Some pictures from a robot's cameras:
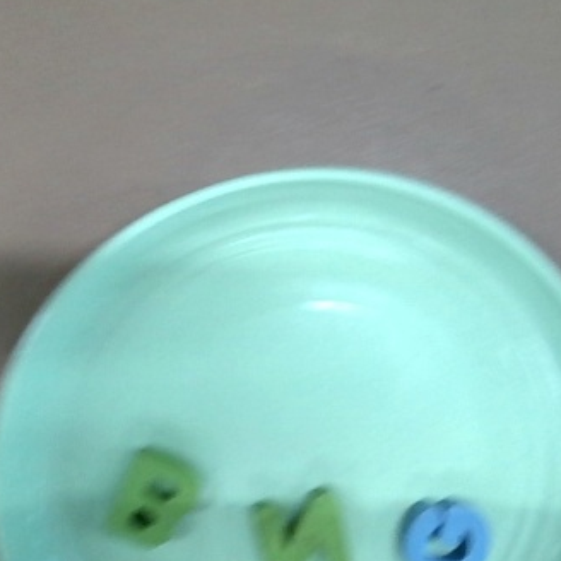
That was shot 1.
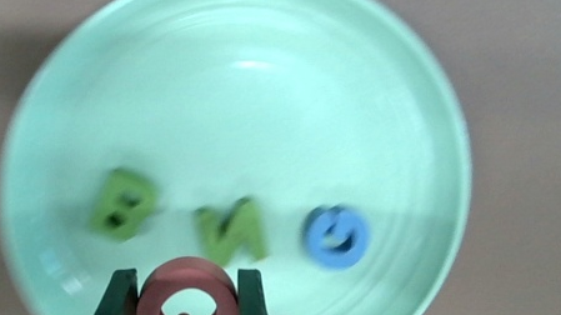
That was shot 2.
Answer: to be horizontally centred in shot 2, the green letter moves right.
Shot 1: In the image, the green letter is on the left.
